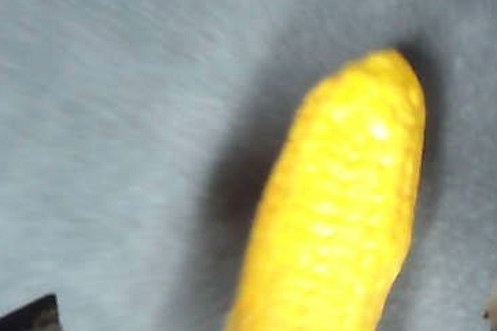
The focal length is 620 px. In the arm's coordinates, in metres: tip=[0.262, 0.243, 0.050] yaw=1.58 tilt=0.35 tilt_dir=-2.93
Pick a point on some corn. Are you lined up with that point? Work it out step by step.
Corn: pixel (320, 279)
Spot straight below the gripper: (284, 305)
Offset right in the picture ~ 0.008 m
Offset up in the picture ~ 0.007 m
Picture right, in the arm's axes = (cos(yaw), sin(yaw)) = (cos(1.58), sin(1.58)) = (-0.009, 1.000)
Picture up, in the arm's axes = (-sin(yaw), cos(yaw)) = (-1.000, -0.009)
Move = offset right * picture right + offset up * picture up = 0.008 * (-0.009, 1.000) + 0.007 * (-1.000, -0.009) = (-0.007, 0.008) m
Target = tip + move = (0.262, 0.243) + (-0.007, 0.008) = (0.255, 0.251) m
Distance to move = sqrt((-0.007)**2 + 0.008**2) = 0.011 m
Lined up (within 0.02 m)? 0.011 < 0.02, so yes
